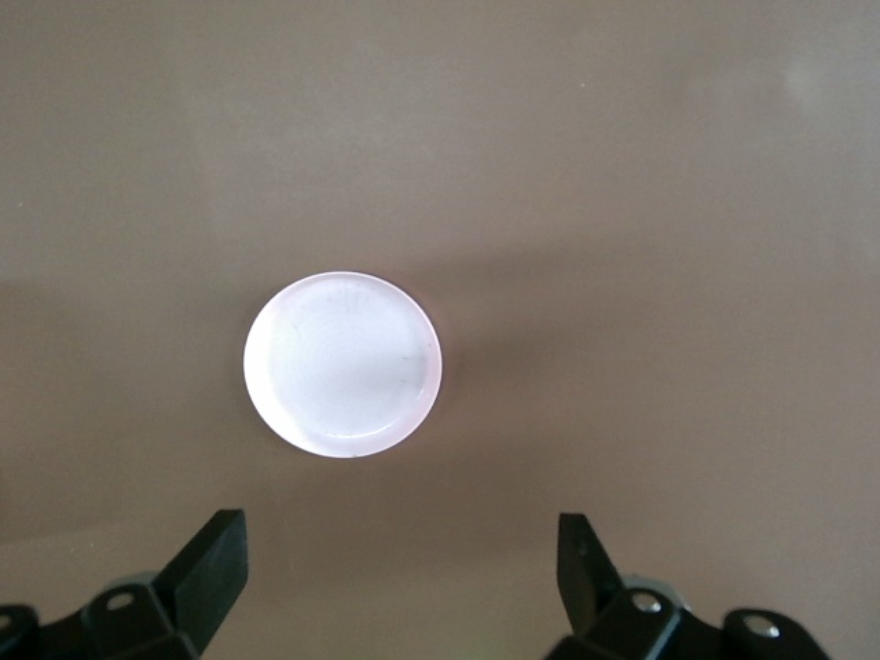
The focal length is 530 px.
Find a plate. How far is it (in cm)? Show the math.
Position in the image: (344, 360)
Edge pixels: (244, 365), (440, 365)
Size in the image = 440 - 244 = 196 px
Physical size ≈ 18.5 cm
Depth = focal length * physical size / size in the image = 530 * 18.5 / 196 = 50.0 cm
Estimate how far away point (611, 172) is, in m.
0.501
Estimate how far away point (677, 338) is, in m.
0.548
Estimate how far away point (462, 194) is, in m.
0.493
